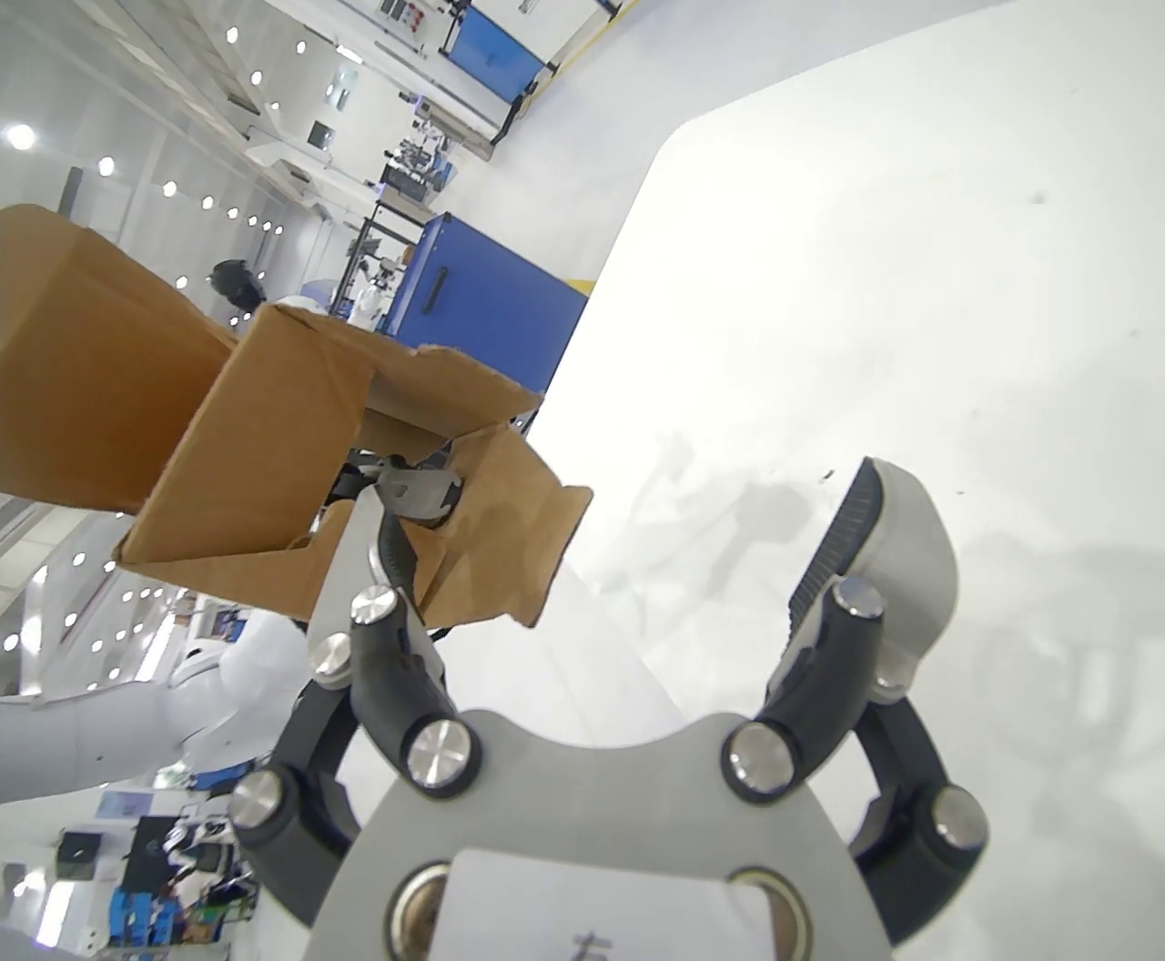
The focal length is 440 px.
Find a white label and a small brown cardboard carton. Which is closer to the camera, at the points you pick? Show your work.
White label: at (503, 905), depth ≈ 4.3 cm
Small brown cardboard carton: at (305, 389), depth ≈ 13.3 cm
Comparison: 4.3 < 13.3
Closer to the camera: white label
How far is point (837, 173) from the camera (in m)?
0.373
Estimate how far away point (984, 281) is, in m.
0.261
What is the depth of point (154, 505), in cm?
11.1
